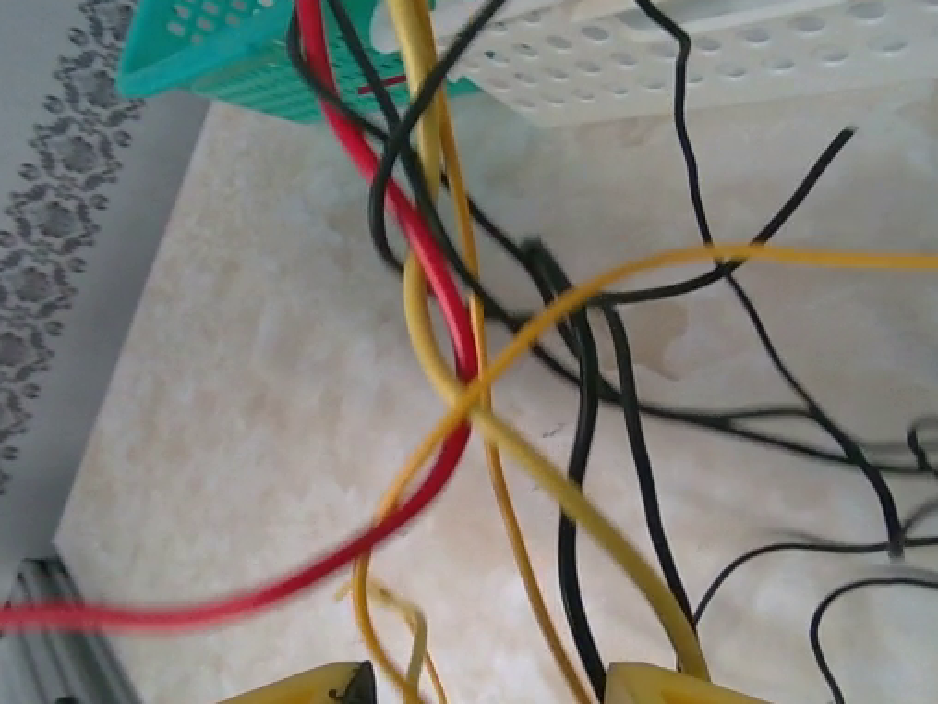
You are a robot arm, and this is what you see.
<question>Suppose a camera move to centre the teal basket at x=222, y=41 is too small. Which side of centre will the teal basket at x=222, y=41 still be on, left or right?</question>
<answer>left</answer>
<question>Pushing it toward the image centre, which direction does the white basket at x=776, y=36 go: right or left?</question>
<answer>left</answer>
